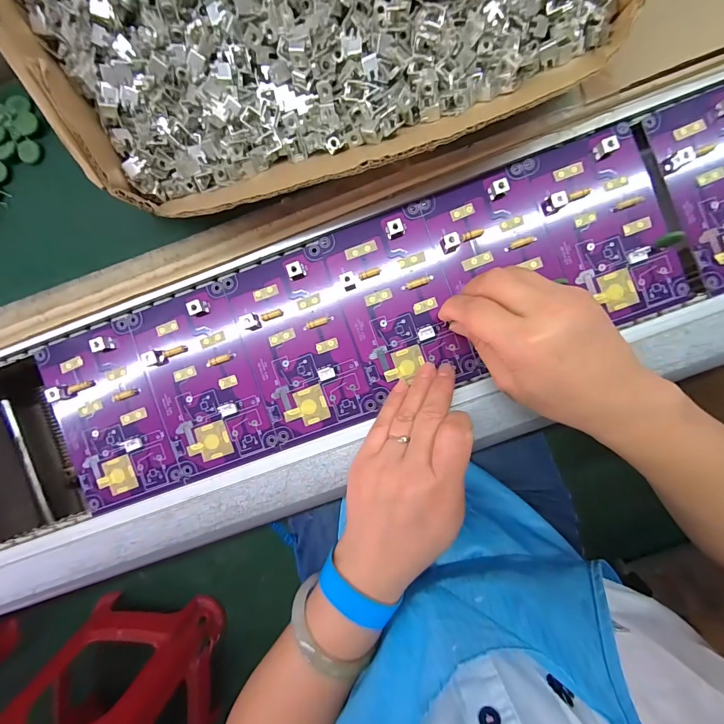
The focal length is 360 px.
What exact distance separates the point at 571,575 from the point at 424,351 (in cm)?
20.4

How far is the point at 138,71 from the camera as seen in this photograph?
233mm

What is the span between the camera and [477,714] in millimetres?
208

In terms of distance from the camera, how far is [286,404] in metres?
0.29

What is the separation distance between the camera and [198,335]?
29.1 centimetres

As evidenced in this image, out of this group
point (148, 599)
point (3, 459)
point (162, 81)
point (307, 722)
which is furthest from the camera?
point (148, 599)

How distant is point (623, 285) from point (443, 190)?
0.15 metres

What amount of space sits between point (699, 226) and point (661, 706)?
0.31 metres

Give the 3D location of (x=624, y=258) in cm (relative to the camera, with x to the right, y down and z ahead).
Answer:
(19.8, -7.8, 27.4)

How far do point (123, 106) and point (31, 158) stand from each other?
0.12 metres

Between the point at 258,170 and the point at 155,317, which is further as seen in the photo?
the point at 155,317

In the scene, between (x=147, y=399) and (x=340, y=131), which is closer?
(x=340, y=131)

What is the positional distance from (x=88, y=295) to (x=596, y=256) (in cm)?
39.2

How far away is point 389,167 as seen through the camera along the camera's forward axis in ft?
0.87

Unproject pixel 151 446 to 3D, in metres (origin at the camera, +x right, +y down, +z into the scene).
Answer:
(-0.171, 0.068, 0.294)

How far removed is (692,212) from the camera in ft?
0.90

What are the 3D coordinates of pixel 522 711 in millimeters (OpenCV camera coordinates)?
(89, 194, 202)

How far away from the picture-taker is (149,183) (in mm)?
243

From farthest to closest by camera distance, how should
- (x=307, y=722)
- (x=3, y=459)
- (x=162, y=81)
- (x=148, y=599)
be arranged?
(x=148, y=599), (x=3, y=459), (x=307, y=722), (x=162, y=81)

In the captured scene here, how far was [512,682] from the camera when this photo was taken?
214 mm

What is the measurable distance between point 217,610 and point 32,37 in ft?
4.40

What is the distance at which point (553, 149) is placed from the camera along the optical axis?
0.28 m

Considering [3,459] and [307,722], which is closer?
[307,722]
